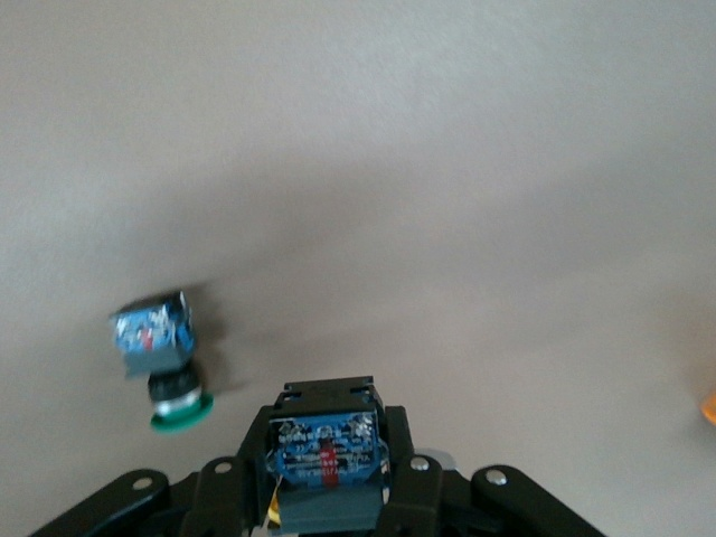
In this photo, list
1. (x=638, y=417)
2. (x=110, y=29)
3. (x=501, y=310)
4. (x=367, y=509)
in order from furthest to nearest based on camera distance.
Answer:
(x=638, y=417), (x=501, y=310), (x=110, y=29), (x=367, y=509)

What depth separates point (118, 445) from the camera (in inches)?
11.84

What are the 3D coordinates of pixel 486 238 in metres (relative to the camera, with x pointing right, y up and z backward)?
(0.077, 0.019, -0.265)

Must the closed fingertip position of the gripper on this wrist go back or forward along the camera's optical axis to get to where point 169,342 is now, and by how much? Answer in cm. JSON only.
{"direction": "forward", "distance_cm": 8.6}

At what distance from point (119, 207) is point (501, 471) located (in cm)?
24.5

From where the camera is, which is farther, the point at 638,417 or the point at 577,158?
the point at 638,417

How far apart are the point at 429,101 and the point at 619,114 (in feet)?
0.362

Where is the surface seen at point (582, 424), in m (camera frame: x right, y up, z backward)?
(0.159, -0.110, -0.307)

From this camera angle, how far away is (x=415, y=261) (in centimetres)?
26.8

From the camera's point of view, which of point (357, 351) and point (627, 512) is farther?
point (627, 512)

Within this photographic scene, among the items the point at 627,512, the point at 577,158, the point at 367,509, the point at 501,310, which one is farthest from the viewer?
the point at 627,512

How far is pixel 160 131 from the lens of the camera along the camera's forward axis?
0.792 ft

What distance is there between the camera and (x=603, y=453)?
316mm

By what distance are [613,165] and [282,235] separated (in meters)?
0.201

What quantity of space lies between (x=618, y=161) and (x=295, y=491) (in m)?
0.248

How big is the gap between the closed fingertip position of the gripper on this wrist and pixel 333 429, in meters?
0.033

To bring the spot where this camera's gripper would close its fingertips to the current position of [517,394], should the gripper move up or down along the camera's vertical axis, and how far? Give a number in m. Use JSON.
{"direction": "down", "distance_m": 0.026}

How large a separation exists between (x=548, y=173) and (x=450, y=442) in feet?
0.636

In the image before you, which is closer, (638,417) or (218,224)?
(218,224)

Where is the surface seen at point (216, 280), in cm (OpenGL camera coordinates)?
(-8.9, -0.6, -26.8)

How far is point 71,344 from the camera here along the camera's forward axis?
277 millimetres

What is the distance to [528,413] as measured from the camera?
11.93 inches

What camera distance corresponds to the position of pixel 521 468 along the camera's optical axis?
0.317 metres

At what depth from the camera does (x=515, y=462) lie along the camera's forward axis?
31.6 centimetres

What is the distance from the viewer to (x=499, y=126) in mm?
246

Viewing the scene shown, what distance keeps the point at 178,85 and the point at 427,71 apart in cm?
13.6

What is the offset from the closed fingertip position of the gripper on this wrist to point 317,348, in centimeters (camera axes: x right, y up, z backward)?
(-1.8, 0.9, -12.0)
